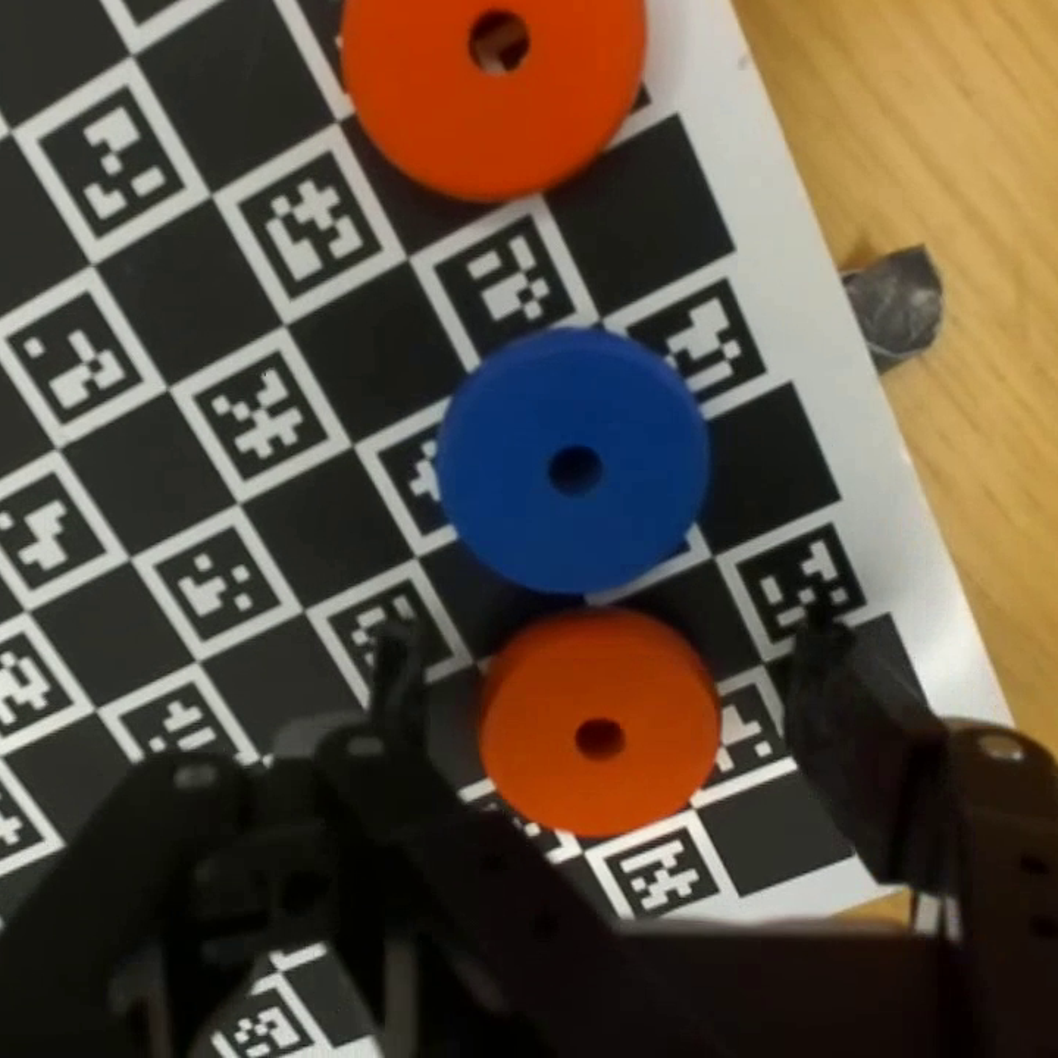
I'm wondering whether the orange disc at column 598, row 688 is less wide than 2 cm. Return a boolean.

False

How far should the jaws open to grab the blue disc at column 575, row 416 in centimetres? A rough figure will do.

4

Please report the distance between the lens and the blue disc at column 575, row 416. Report lengths in centimetres. A rough figure will do.

15

How much is the distance from the orange disc at column 598, row 688 to the checkered board at column 115, row 456 in centimetres? A rough figure will do.

8

Give me the range from the camera to the orange disc at column 598, row 688. Report lengths in centimetres. A rough figure will do.

16

